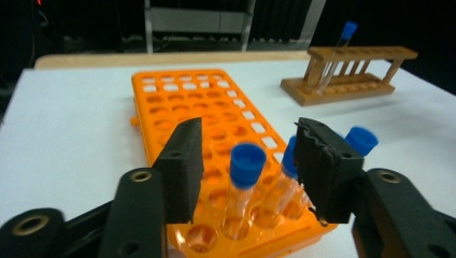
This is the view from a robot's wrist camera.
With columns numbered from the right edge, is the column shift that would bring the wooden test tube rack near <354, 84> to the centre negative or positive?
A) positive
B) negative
A)
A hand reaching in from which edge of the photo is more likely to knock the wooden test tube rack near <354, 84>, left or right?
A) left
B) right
B)
